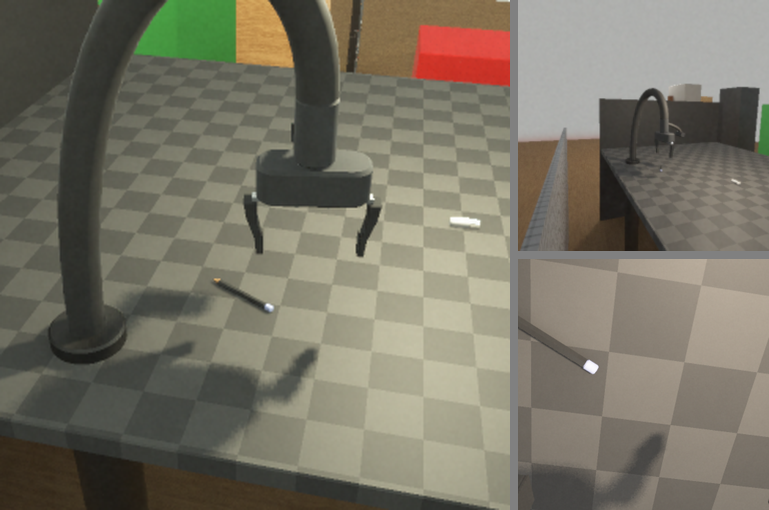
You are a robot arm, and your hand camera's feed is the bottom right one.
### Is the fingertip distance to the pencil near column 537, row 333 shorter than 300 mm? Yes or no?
Yes.

